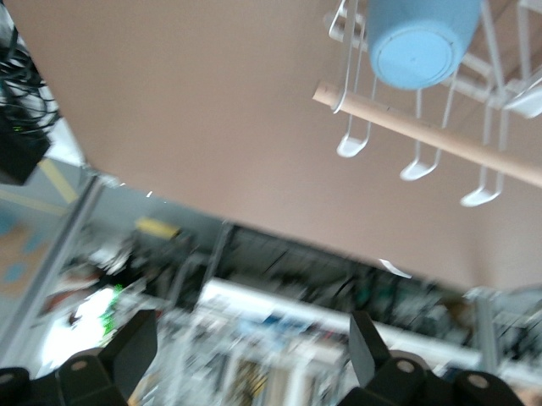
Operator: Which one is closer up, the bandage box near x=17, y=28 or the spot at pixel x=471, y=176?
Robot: not in frame
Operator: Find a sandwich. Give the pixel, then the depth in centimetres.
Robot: sandwich not found
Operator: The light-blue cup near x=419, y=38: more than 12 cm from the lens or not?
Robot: yes
